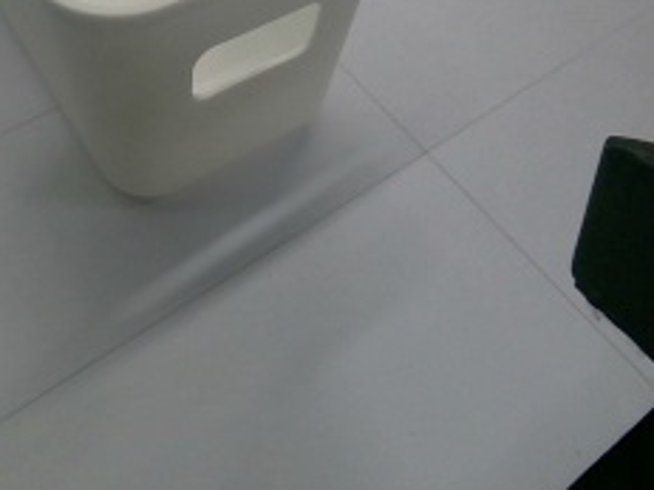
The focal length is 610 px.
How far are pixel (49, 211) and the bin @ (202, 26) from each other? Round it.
Roughly 10 cm.
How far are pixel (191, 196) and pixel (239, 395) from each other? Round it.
Roughly 7 cm.
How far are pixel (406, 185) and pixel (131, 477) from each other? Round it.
Roughly 13 cm.
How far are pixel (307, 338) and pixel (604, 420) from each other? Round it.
Roughly 9 cm.
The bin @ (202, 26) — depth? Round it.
About 14 cm.
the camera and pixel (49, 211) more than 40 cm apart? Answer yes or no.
no
